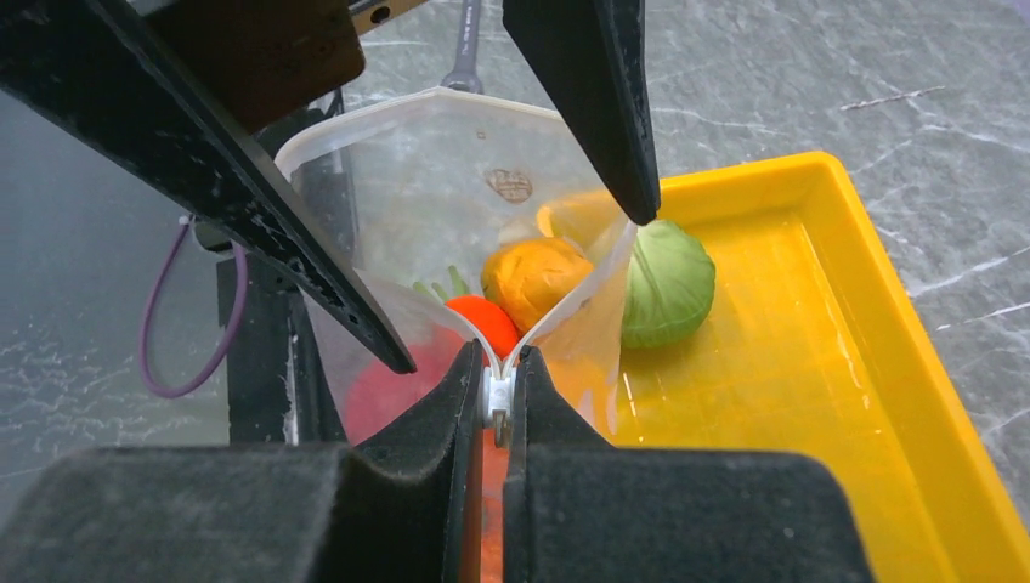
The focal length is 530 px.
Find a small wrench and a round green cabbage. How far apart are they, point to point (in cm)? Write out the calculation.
Small wrench: pixel (467, 78), depth ≈ 55.2 cm
Round green cabbage: pixel (671, 282), depth ≈ 36.2 cm
Difference across the image ≈ 27.0 cm
Depth difference = 55.2 - 36.2 = 19.0 cm
Total distance = √(difference across the image² + depth difference²) = √(27.0² + 19.0²) = 33.0 cm
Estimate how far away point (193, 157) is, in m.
0.093
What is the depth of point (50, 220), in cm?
52.1
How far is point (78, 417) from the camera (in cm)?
43.9
